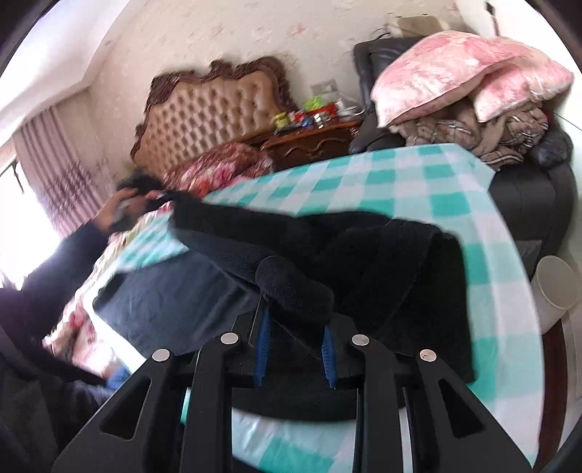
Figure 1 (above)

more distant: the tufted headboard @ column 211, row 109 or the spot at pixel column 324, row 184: The tufted headboard @ column 211, row 109
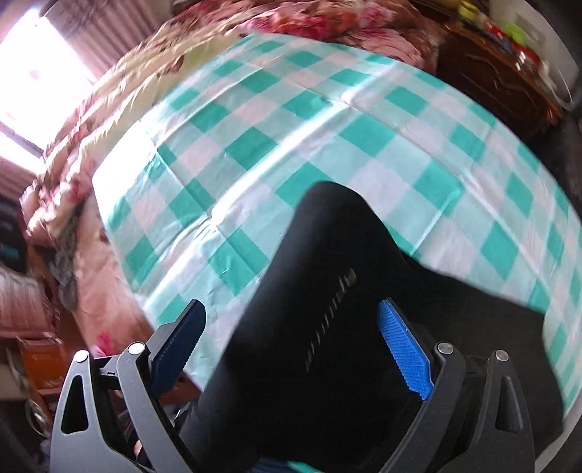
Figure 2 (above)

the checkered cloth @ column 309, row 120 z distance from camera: 28.4 centimeters
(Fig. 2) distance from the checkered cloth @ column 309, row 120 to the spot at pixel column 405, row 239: 20.5 centimeters
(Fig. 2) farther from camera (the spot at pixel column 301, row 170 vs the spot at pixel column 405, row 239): The spot at pixel column 301, row 170
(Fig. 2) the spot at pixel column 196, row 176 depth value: 28.8 centimeters
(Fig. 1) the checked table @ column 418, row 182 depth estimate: 32.7 centimeters
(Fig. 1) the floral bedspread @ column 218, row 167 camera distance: 124.4 centimeters
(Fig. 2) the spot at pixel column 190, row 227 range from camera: 26.9 centimeters
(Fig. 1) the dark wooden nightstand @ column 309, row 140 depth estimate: 110.1 centimeters
